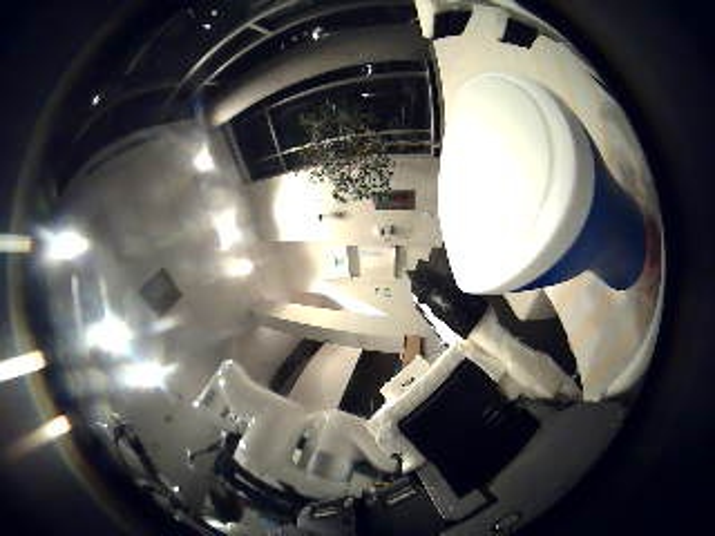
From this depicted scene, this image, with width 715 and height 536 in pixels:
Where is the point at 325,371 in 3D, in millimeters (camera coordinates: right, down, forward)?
(-751, 2568, 3625)

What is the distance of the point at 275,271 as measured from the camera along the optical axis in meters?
4.02

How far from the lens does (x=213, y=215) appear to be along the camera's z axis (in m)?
2.41

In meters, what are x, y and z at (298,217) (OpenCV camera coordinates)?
(-1.179, -0.946, 3.289)

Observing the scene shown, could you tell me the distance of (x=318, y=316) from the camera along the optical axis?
332.6 centimetres

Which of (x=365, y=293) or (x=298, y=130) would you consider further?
(x=365, y=293)

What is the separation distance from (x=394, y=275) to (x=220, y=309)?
11.605ft

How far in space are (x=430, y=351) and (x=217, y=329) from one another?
3.75 metres

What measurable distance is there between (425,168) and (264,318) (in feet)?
14.29

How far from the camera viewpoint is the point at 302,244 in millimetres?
3699

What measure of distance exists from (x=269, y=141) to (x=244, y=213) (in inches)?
60.03

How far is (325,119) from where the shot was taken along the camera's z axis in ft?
4.74

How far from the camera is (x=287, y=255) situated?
12.999ft

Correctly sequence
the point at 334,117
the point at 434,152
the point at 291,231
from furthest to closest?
the point at 291,231, the point at 434,152, the point at 334,117

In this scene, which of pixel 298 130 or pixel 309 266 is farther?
pixel 309 266

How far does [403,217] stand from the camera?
2903mm

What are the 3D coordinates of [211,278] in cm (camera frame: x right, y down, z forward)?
(-260.4, 24.4, 246.0)

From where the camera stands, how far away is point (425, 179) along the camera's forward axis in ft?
8.22

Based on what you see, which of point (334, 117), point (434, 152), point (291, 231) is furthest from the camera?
point (291, 231)

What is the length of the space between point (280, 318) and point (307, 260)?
1430 millimetres

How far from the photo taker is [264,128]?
246.3 cm

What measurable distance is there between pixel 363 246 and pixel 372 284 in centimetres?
90.2

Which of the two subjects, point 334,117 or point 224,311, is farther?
point 224,311
